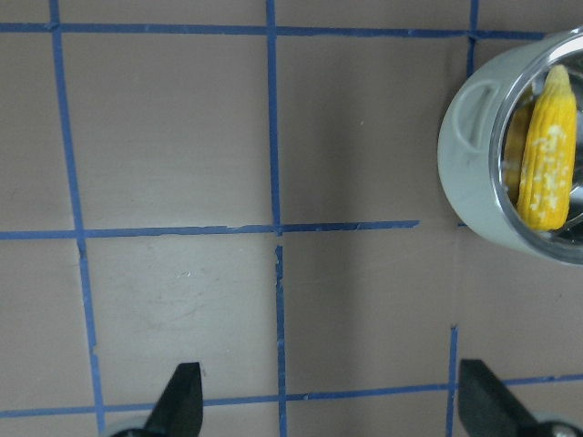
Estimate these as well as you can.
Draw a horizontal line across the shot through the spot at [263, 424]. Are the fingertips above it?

yes

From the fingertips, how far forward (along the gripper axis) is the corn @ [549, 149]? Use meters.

0.311 meters

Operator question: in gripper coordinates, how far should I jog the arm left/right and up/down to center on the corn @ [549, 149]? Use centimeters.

right: 26.2 centimeters, up: 10.0 centimeters

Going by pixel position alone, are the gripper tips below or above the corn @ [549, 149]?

below

